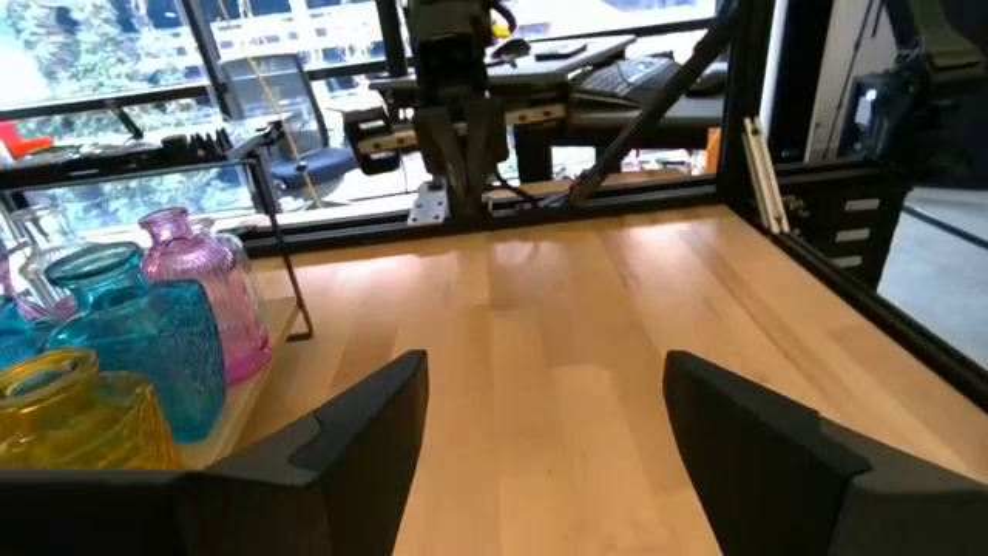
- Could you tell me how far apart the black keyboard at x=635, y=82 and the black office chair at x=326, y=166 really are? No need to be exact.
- 1982 millimeters
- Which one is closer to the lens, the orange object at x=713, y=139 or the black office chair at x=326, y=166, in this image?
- the orange object
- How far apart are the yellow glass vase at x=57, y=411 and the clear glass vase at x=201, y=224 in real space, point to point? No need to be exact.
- 181 millimeters
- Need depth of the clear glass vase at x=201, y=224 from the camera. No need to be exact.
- 374 millimeters
